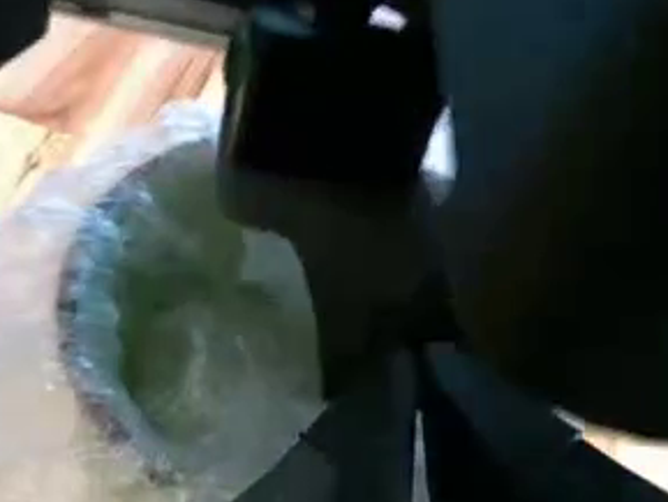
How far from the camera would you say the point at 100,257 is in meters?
0.137

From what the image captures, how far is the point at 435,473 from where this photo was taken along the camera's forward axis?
8.5cm

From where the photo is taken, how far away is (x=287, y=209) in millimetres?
118

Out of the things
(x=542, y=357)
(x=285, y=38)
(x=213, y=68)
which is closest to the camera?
(x=542, y=357)

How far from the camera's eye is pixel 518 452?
72 millimetres

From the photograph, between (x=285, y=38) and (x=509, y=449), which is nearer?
(x=509, y=449)

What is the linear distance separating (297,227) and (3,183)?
191mm

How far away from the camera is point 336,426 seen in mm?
77

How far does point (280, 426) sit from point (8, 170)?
0.638 ft

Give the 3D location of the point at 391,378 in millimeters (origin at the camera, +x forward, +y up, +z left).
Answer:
(91, -15, -7)

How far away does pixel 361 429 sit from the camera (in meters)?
0.076

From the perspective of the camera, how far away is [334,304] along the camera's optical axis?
12.6cm

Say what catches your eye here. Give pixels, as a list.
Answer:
- bubble wrap [269,447]

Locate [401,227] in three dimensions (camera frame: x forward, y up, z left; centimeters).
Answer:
(11.5, 0.3, -1.0)

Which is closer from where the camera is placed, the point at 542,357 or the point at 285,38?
the point at 542,357

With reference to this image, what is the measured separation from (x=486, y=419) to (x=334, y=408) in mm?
16

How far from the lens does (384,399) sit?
8.5 cm
